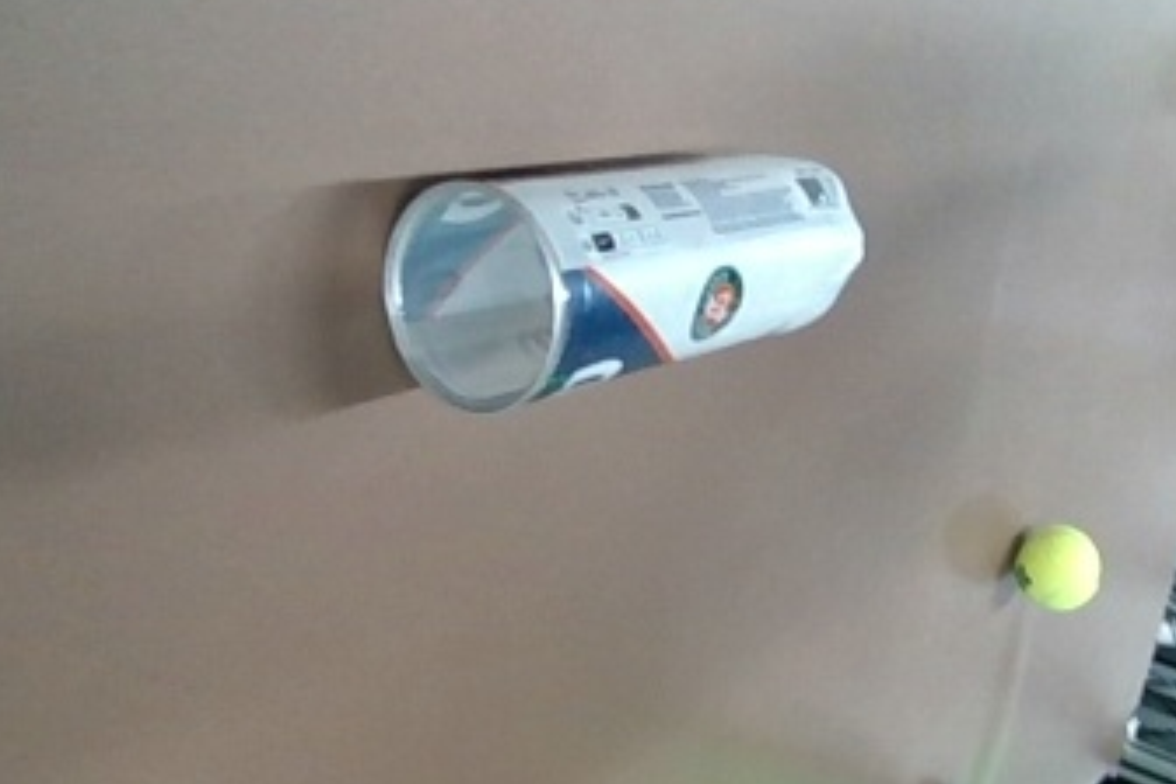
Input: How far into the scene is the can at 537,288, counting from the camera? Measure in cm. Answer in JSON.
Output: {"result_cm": 42.1}
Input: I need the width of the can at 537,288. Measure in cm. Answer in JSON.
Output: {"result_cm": 6.7}
